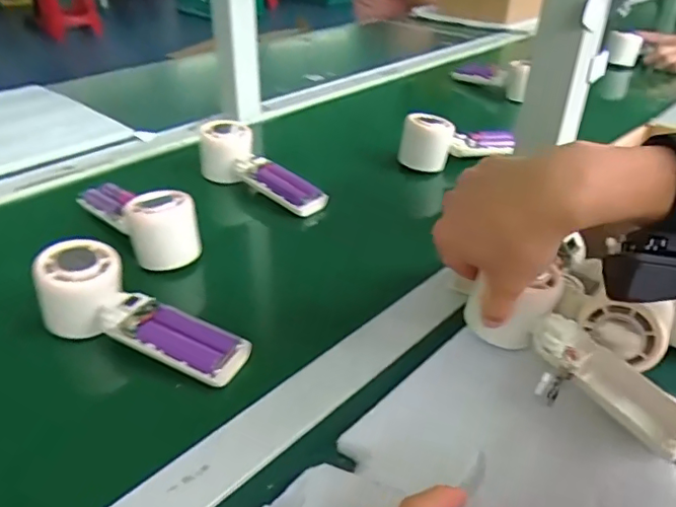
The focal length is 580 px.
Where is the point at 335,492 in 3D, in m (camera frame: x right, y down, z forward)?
(-0.001, 0.130, 0.316)

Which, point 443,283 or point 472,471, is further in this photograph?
point 443,283

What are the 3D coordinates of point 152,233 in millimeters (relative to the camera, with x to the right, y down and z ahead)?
(-157, -17, 490)

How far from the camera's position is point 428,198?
0.706 metres

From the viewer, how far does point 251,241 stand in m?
0.684

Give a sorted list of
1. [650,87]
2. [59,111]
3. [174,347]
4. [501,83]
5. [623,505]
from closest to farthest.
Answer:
[623,505]
[174,347]
[59,111]
[501,83]
[650,87]

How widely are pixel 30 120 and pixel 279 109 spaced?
0.342 metres

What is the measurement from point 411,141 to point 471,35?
0.755 metres

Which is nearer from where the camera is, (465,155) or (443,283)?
(443,283)

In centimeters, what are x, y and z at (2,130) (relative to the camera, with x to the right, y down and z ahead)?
(-45.4, -16.7, 78.2)

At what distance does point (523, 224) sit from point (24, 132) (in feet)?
2.323

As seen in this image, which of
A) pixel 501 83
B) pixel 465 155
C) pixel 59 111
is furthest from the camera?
pixel 501 83

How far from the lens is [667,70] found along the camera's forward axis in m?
1.107

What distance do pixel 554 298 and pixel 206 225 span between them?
1.365 feet

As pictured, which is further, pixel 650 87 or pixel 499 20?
pixel 499 20

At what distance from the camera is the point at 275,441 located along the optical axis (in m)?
0.361

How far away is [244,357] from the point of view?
1.345 feet

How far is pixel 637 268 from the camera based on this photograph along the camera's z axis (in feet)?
1.057

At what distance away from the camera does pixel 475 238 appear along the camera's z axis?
33.6cm

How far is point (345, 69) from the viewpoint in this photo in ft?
4.107

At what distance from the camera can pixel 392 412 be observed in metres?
0.368

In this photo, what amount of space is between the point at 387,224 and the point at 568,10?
317 millimetres

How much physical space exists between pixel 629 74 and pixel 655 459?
976 mm
